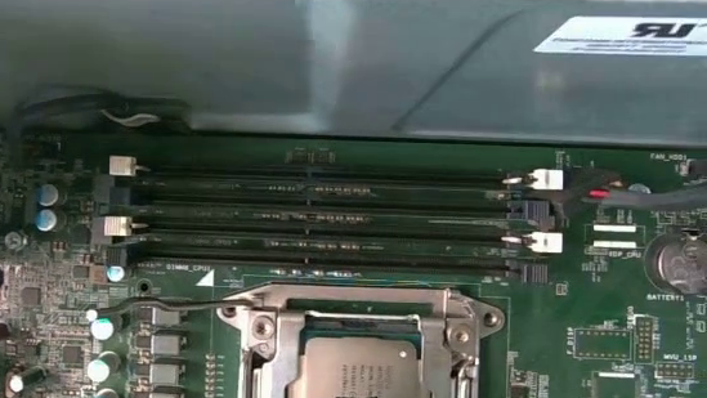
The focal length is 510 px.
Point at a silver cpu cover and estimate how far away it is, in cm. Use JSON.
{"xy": [318, 344], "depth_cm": 17.6}
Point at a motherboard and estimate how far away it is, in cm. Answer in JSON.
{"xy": [173, 299], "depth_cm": 18.7}
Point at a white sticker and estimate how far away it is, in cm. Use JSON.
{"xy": [585, 35], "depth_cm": 7.9}
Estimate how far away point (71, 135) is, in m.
0.191
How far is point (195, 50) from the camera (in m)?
0.106
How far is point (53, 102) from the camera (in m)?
0.146
